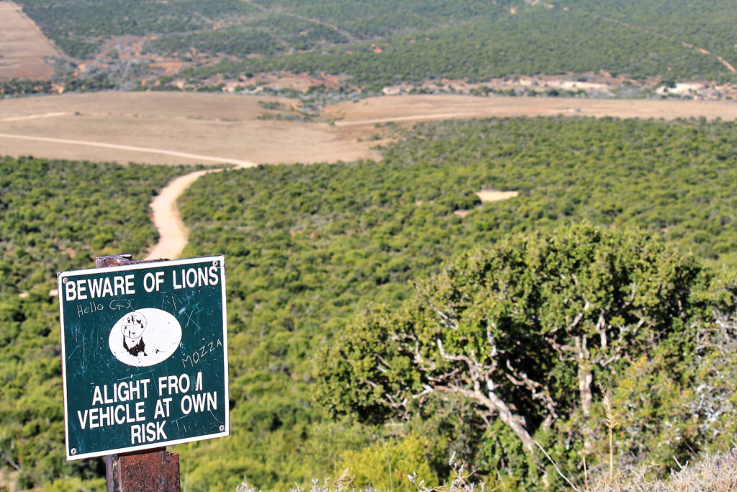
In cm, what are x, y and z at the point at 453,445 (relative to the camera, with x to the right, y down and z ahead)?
(114, 269, 858)

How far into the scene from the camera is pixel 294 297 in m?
19.2

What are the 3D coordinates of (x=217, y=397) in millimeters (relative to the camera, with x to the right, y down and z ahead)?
(-645, 650, 2721)

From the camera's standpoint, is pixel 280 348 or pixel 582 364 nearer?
pixel 582 364

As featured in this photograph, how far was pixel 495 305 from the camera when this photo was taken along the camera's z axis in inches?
347

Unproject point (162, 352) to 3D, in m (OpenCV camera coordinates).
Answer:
(-0.85, 0.44, 2.62)

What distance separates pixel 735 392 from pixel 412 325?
178 inches

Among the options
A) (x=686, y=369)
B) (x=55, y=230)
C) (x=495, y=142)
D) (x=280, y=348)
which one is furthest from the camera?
(x=495, y=142)

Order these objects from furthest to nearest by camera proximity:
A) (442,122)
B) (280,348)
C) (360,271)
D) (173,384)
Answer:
(442,122) > (360,271) > (280,348) > (173,384)

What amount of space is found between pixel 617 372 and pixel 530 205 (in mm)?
16710

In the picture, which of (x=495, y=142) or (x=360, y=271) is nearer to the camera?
(x=360, y=271)

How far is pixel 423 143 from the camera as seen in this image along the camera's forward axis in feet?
152

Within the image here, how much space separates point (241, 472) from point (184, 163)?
37.3m

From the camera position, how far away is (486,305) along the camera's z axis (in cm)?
888

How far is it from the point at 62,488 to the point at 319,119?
53968mm

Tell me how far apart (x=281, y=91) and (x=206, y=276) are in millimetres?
74342

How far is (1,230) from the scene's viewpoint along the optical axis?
25.7 metres

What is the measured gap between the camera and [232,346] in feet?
51.1

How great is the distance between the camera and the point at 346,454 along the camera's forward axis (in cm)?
747

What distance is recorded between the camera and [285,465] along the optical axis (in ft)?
33.1

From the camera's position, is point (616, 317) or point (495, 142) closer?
point (616, 317)

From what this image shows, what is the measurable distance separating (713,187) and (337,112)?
43.2 m

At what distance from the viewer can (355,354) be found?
31.2 feet
